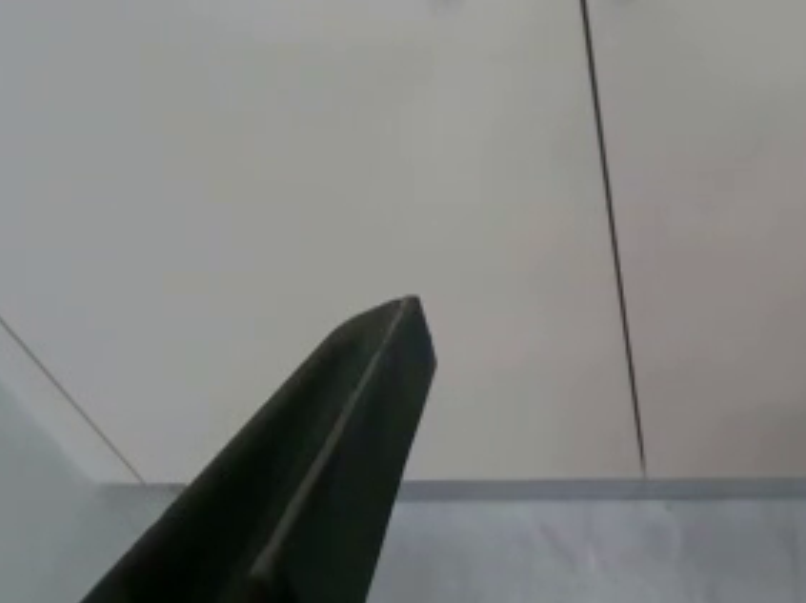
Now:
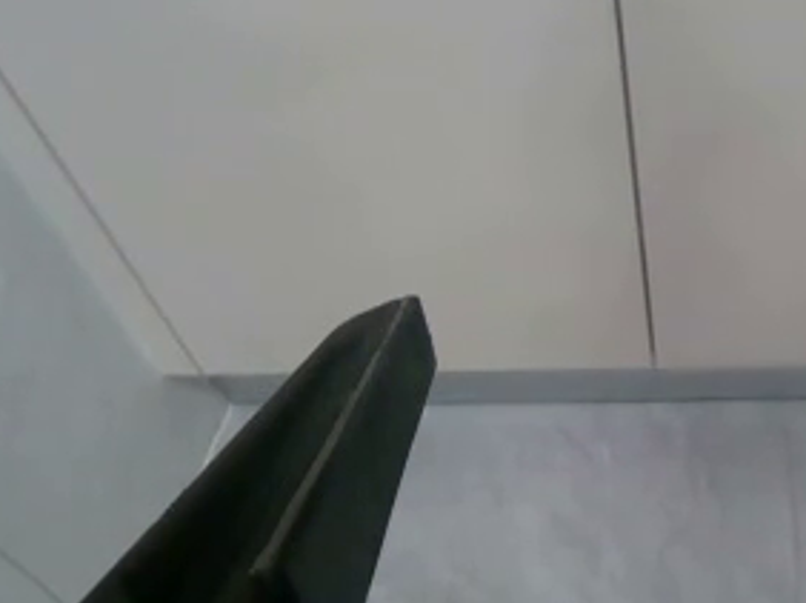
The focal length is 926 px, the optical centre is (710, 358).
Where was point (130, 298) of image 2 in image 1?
[56, 408]
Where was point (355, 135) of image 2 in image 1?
[297, 251]
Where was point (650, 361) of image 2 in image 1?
[639, 470]
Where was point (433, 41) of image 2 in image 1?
[381, 154]
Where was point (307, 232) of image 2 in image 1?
[249, 347]
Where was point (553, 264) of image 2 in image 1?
[529, 378]
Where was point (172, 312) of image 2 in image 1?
[105, 422]
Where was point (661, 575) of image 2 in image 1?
out of view
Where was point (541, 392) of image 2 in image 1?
[523, 486]
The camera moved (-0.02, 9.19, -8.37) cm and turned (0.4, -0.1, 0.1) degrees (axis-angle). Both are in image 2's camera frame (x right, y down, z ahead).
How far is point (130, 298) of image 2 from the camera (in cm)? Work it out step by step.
Same point in image 1: (56, 408)
Lens distortion: too large to triangulate
Depth by eye ≈ 75.1 cm
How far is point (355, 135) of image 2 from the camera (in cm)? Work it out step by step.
Same point in image 1: (297, 251)
Lens distortion: small
With the camera's turn undone = (297, 251) rotated by (-0.4, 0.1, -0.1) degrees = (299, 258)
Parallax in y = 258 - 135 = 123 px
Pixels from centre = 258 - 358 = -100 px
Depth = (focal length * move down - pixels from centre * move ahead) / parallax = (926 * 9.19 - (-100) * (-8.37)) / 123 = (8509.94 - 837) / 123 = 7672.94 / 123 = 62.4 cm
